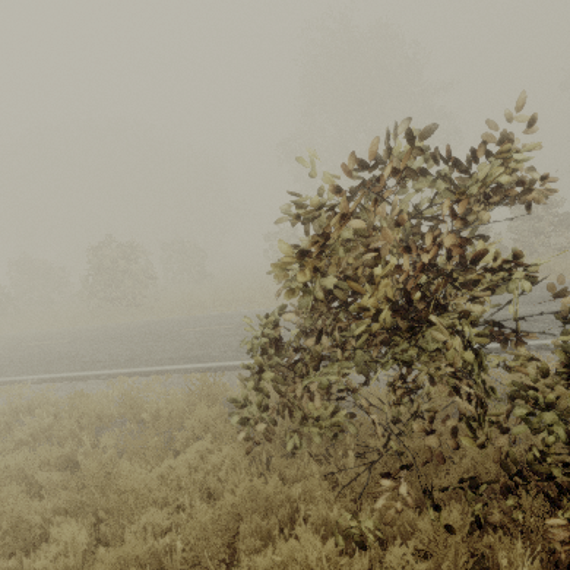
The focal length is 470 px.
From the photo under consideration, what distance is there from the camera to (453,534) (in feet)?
10.6

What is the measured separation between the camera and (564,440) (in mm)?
3032

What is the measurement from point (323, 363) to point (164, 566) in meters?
5.70

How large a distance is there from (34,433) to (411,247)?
690 cm

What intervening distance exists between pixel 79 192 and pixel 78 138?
6.54 metres

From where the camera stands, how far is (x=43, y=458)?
638 cm

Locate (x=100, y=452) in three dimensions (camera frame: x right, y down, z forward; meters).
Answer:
(-2.68, 2.45, 6.69)

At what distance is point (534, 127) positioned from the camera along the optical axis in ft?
13.3

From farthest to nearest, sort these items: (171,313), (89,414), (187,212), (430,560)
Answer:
(187,212), (171,313), (89,414), (430,560)

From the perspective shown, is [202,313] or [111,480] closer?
[111,480]

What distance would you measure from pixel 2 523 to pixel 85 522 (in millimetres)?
813

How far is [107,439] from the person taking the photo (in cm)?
667

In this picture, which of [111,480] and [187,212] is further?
[187,212]

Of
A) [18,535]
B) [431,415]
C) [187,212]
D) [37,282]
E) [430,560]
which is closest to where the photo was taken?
[430,560]

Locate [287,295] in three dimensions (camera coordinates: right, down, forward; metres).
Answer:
(0.02, 0.10, 3.74)

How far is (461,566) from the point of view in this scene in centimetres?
342

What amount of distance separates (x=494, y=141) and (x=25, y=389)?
36.4 ft

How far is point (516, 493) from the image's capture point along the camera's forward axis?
360 centimetres

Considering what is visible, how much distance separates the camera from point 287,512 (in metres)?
4.47

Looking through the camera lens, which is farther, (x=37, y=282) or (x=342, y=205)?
(x=37, y=282)

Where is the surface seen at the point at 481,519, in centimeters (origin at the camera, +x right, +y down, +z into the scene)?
(178, 213, 395)
